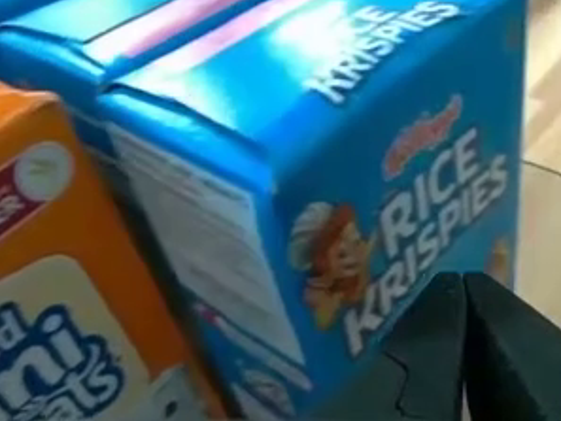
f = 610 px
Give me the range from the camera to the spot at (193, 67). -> 108mm
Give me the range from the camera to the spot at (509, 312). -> 83mm
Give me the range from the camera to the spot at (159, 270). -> 138mm
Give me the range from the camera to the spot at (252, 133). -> 91mm
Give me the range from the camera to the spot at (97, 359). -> 128mm
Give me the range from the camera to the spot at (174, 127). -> 101mm
